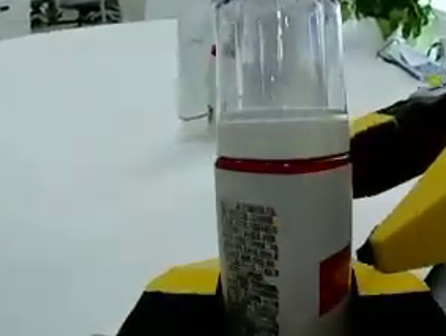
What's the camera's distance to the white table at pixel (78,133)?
468 millimeters
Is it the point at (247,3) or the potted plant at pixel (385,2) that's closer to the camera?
the point at (247,3)
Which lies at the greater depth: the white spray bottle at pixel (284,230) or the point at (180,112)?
the point at (180,112)
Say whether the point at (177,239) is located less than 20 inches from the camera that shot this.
yes
